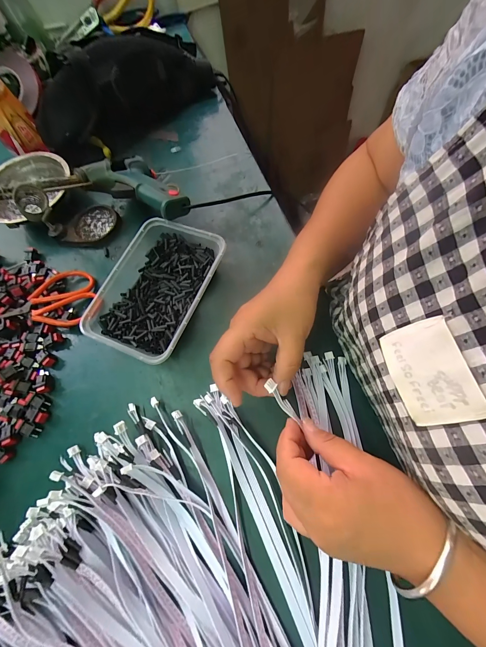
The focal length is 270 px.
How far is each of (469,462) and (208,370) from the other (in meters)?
0.223

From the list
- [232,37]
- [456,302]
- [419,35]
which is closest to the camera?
[456,302]

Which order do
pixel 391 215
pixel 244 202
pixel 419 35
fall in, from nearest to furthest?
pixel 391 215, pixel 244 202, pixel 419 35

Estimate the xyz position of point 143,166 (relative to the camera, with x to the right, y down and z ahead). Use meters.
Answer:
(-0.137, -0.217, 0.371)

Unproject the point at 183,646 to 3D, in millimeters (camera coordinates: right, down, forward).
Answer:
(-46, 251, 208)

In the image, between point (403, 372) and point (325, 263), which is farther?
point (325, 263)

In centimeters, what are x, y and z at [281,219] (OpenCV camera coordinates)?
(5.1, -14.0, 35.9)

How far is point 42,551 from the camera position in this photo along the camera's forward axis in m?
0.209

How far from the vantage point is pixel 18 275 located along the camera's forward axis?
353 millimetres

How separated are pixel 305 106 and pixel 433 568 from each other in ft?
3.204

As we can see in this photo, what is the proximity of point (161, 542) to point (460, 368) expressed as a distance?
265 millimetres

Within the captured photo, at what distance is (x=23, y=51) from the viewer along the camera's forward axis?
1.583 feet

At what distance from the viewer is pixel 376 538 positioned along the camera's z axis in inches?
6.23

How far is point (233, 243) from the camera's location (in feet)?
1.158

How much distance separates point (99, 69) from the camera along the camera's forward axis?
1.263 ft

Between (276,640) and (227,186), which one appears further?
(227,186)

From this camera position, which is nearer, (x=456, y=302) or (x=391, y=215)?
(x=456, y=302)

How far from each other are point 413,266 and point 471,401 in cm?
8.2

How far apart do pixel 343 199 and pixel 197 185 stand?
8.93 inches

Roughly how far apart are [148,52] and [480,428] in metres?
0.573

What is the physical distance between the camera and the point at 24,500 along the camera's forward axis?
10.42 inches

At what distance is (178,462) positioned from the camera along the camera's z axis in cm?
26.4

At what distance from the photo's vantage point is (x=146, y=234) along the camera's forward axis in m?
0.343
